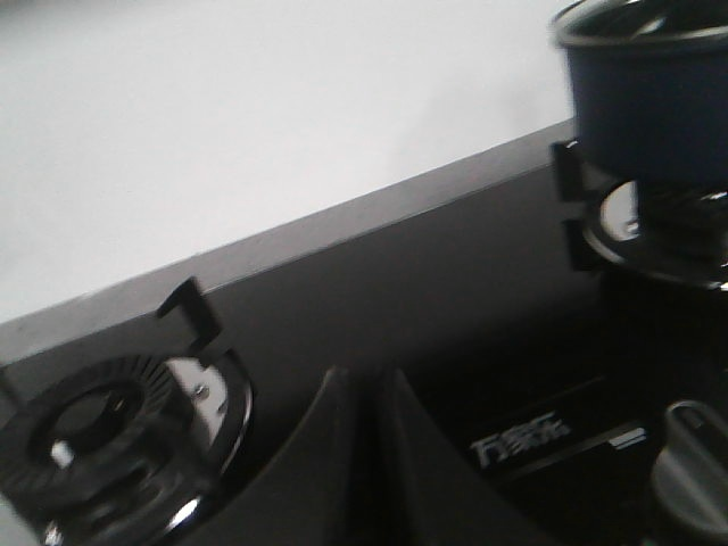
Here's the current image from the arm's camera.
Find out if the surface at (131, 207) is farther than 0.3m from the camera
Yes or no? Answer: yes
Find out if the surface at (256, 463) is farther than 0.63m from the camera
Yes or no? Answer: no
Find out if the surface at (569, 170) is farther than 0.8m from the camera
Yes or no? Answer: no
Find out if the surface at (187, 228) is farther than 0.9m from the camera
Yes or no? Answer: no
Find out if the surface at (184, 57) is farther than 0.2m from the camera
Yes or no? Answer: yes
Find out if the surface at (400, 449) is farther than 0.2m from the camera
Yes or no? Answer: no
